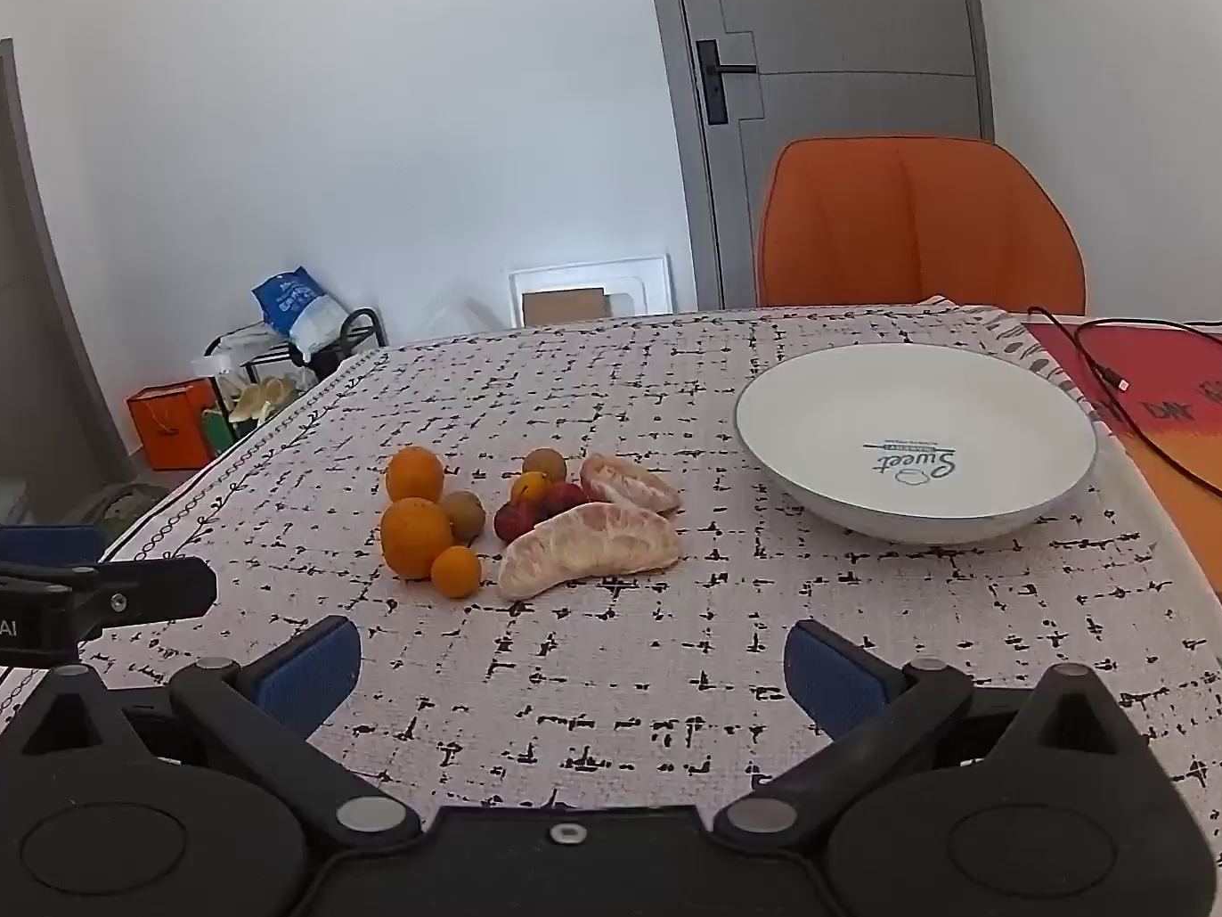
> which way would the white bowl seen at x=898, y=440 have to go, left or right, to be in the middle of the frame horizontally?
Left.
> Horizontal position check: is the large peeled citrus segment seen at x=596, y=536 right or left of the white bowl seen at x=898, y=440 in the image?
Left.
